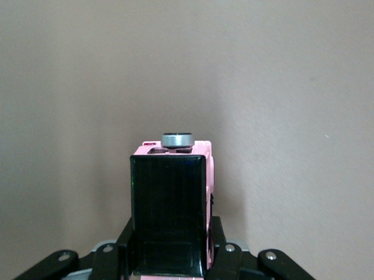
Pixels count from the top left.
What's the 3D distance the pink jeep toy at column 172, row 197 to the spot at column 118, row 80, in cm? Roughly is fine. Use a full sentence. The straight-line distance between the pink jeep toy at column 172, row 197 and the spot at column 118, row 80 is 12 cm.
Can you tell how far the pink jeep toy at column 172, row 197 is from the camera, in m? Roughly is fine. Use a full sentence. In camera coordinates, the pink jeep toy at column 172, row 197 has a depth of 0.12 m.
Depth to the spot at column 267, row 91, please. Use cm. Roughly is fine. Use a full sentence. Along the camera's viewing axis, the spot at column 267, row 91 is 18 cm out.
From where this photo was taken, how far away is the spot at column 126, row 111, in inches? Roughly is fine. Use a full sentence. Relative to the camera, the spot at column 126, row 111 sits at a depth of 7 in.
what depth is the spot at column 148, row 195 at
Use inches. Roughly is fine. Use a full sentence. Relative to the camera, the spot at column 148, row 195 sits at a depth of 5 in.
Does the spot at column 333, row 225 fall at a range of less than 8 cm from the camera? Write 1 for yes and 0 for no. 0
